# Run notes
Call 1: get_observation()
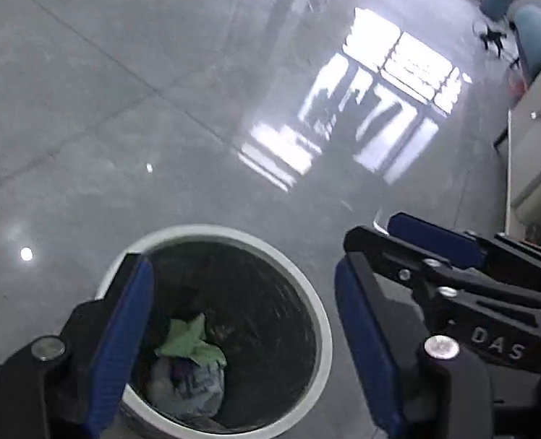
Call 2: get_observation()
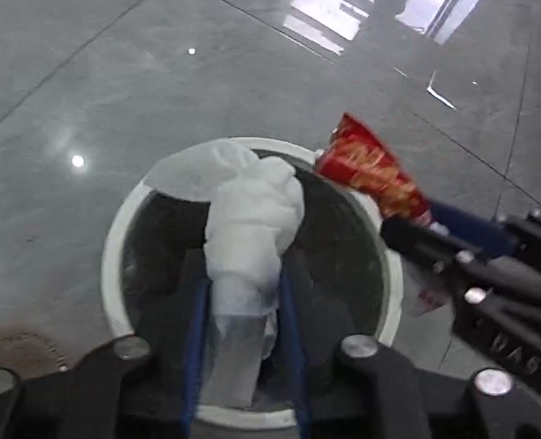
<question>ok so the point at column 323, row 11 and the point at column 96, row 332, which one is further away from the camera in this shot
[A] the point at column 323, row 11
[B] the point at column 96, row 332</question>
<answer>[A] the point at column 323, row 11</answer>
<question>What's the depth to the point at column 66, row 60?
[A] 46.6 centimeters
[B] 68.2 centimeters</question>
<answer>[B] 68.2 centimeters</answer>
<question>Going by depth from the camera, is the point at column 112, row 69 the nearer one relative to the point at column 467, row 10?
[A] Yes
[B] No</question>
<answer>[A] Yes</answer>
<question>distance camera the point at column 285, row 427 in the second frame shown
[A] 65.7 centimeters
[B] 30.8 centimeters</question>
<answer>[B] 30.8 centimeters</answer>
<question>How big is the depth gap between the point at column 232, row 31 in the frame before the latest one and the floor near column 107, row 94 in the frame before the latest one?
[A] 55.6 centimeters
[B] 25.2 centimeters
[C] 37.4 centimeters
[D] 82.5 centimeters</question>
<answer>[C] 37.4 centimeters</answer>
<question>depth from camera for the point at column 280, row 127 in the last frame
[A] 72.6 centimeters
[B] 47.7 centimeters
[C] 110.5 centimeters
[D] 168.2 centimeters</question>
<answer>[A] 72.6 centimeters</answer>
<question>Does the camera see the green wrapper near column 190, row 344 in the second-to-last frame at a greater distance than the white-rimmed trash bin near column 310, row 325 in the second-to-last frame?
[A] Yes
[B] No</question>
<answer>[A] Yes</answer>
